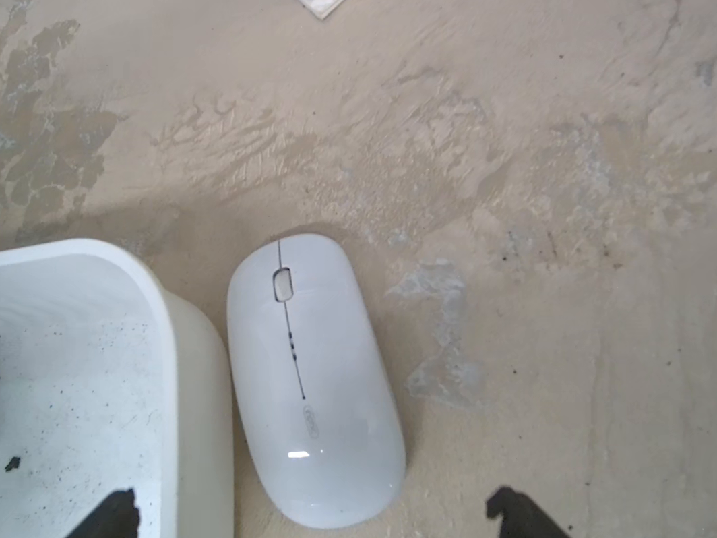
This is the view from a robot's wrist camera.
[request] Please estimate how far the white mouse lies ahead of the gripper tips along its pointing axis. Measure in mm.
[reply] 68
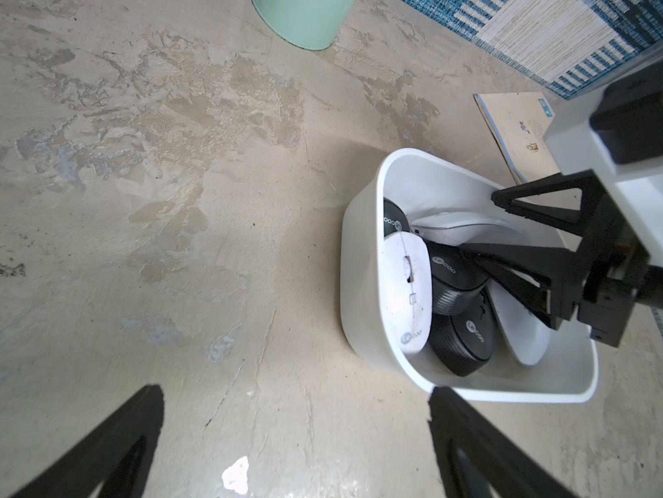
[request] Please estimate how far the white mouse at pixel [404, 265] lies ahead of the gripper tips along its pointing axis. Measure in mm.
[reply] 100
